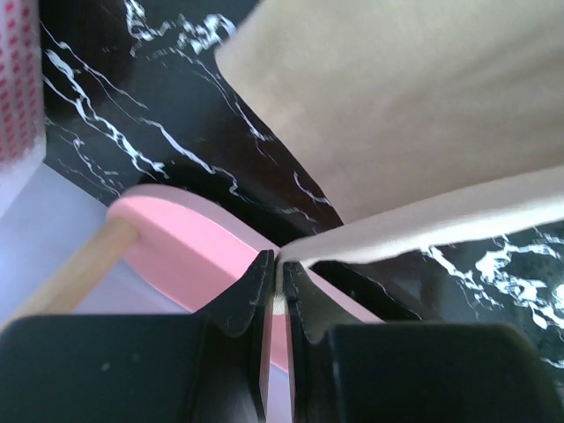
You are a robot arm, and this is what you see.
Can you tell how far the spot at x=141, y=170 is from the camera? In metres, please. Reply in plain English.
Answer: In this image, the depth of the spot at x=141, y=170 is roughly 0.290 metres.
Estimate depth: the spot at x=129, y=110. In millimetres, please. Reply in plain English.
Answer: From the lens, the spot at x=129, y=110 is about 245 millimetres away.
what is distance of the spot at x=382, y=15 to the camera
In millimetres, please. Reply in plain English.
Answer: The z-distance from the camera to the spot at x=382, y=15 is 148 millimetres.
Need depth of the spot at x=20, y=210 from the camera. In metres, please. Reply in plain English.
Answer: Seen from the camera, the spot at x=20, y=210 lies at a depth of 0.337 metres.
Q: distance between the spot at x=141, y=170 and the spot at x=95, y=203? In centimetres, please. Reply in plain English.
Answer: A string stretched from the spot at x=141, y=170 to the spot at x=95, y=203 would measure 10.3 centimetres.
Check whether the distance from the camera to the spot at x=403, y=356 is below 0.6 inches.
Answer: no
